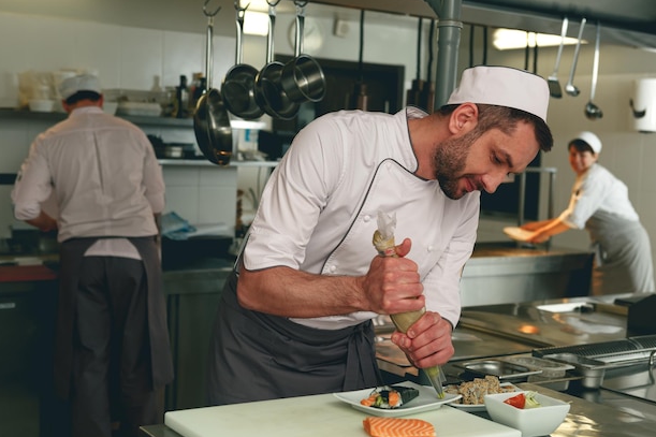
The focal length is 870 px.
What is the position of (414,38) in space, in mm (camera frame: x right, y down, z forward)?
(786, -1630, 7836)

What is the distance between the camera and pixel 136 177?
13.7ft

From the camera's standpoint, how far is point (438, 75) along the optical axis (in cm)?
225

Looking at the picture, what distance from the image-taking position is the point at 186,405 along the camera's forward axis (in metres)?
4.56

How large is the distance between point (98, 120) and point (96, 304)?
2.86ft

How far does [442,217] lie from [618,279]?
4.10m

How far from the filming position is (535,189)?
733 cm

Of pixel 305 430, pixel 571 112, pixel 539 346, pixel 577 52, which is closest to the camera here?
pixel 305 430

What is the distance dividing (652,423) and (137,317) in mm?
2793

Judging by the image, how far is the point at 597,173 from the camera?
585 cm

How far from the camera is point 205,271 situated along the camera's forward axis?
176 inches

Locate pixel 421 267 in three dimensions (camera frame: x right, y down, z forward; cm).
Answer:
(24, 12, 219)

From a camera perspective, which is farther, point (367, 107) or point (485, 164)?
point (367, 107)

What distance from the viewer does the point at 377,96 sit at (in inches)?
306

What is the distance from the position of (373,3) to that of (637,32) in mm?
1078

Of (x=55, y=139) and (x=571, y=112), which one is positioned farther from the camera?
(x=571, y=112)

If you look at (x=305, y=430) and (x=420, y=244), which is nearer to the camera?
(x=305, y=430)

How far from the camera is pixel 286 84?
3.42 meters

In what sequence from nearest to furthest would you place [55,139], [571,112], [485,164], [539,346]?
[485,164], [539,346], [55,139], [571,112]

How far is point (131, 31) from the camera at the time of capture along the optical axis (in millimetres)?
5184

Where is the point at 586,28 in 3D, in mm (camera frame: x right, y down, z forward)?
(951, -698, 3187)

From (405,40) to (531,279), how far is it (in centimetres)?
299

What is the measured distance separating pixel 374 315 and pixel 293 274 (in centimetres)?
43
